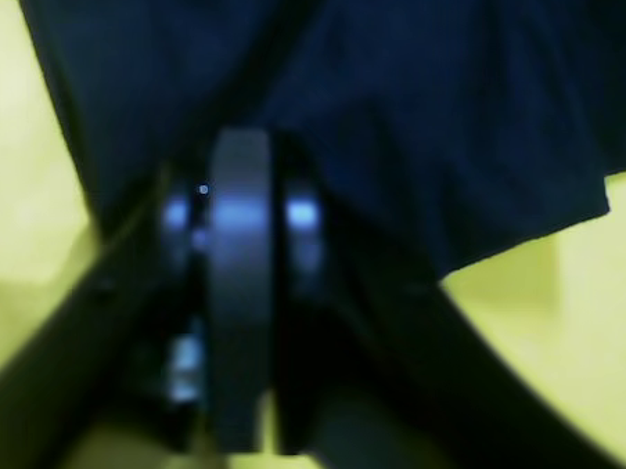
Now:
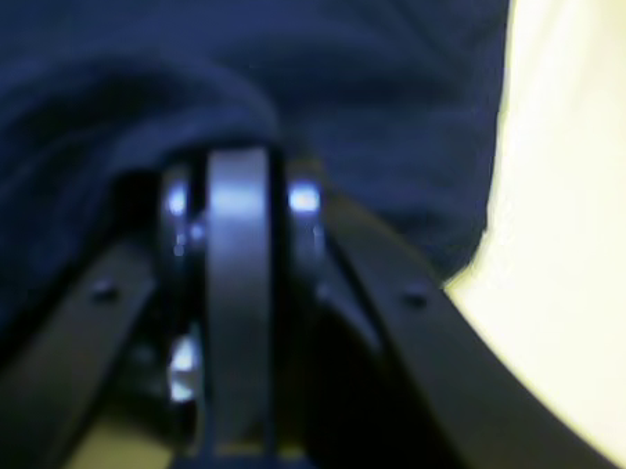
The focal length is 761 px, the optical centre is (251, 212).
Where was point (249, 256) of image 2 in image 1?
moved
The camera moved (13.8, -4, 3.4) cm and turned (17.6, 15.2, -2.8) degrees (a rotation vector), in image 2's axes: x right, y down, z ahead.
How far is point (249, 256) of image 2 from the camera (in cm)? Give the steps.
Match in image 1: it moved, so can't triangulate
Depth ≈ 9.5 cm
